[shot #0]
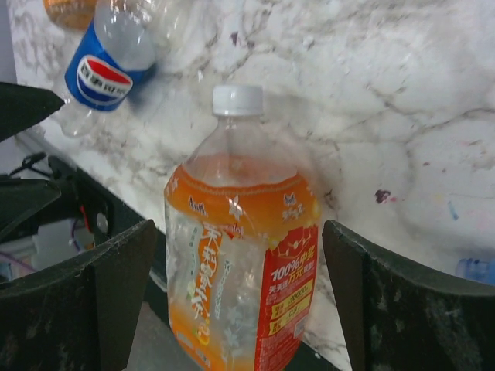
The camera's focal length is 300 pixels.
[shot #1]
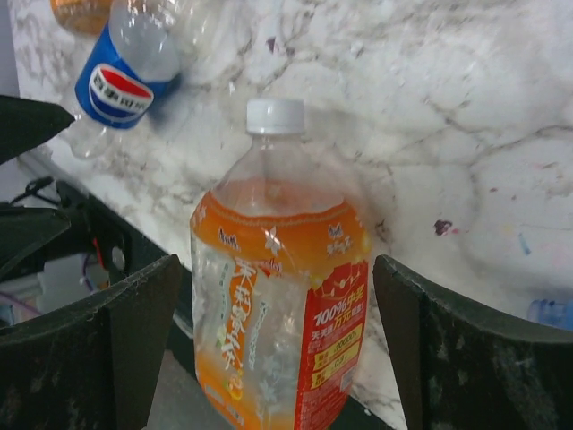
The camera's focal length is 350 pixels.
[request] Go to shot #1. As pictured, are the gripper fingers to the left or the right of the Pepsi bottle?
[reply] right
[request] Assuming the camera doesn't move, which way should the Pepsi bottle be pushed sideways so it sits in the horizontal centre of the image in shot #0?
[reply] right
